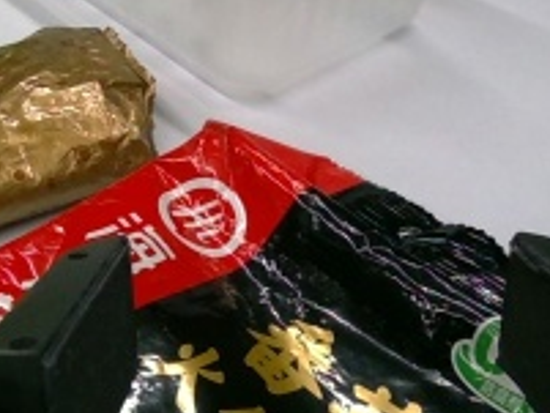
- Please report the distance between the lens and the spot at (534, 348). Report lengths in m. Tell me briefly.
- Around 0.089 m.
- Which one is more distant from the lens: the spot at (373, 140) or the spot at (179, 362)? Answer in a sentence.
- The spot at (373, 140) is farther.
- What's the camera depth reading for the red-and-black packet near (291, 367)? Report lengths in m. Answer in a sentence.
- That's 0.142 m.
- In this picture, how far from the camera is the spot at (203, 228)? Report lengths in m. Answer in a sentence.
- The spot at (203, 228) sits about 0.168 m away.
- Which is at less depth: the spot at (190, 384) or the spot at (121, 315)? Tell me briefly.
- The spot at (121, 315), by the look of it.
